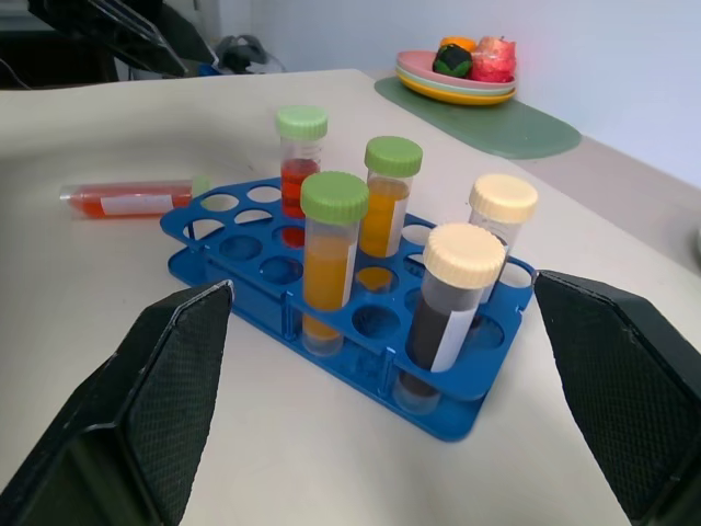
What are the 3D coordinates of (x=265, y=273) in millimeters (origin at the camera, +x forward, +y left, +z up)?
(278, 52, -9)

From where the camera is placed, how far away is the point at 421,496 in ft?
0.716

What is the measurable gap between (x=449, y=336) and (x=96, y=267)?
261mm

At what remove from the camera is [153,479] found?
2.45 inches

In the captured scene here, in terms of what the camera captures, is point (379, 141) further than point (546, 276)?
Yes

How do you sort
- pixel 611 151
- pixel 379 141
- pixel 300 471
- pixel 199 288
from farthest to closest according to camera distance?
pixel 611 151, pixel 379 141, pixel 300 471, pixel 199 288

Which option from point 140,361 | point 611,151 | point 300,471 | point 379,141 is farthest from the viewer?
point 611,151

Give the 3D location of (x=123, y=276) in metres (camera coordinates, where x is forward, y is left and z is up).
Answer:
(0.316, 0.163, -0.012)

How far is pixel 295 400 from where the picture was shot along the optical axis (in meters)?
0.255

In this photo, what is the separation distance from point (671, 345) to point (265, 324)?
0.247 m

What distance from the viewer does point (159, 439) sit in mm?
64

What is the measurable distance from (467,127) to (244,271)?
47.3 centimetres

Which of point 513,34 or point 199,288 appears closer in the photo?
point 199,288

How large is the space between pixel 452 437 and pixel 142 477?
8.39 inches

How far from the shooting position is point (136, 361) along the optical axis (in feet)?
0.210

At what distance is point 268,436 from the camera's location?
0.773 feet

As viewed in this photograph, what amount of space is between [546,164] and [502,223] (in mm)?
382

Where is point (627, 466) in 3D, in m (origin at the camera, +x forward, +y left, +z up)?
(0.069, -0.044, -0.033)

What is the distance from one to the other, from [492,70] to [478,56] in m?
0.035

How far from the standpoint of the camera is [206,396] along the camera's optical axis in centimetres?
8.3

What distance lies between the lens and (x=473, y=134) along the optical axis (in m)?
0.613

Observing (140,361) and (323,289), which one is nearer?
(140,361)

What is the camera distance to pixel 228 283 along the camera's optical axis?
0.099m
